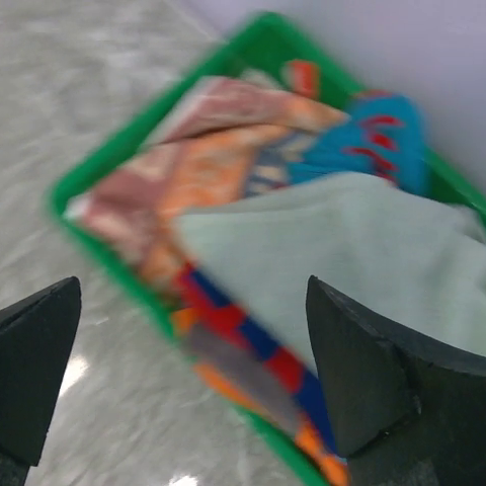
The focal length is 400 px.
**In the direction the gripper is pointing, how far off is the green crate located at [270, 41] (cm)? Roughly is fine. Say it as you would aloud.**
twenty-six centimetres

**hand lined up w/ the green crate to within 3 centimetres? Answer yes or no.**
no

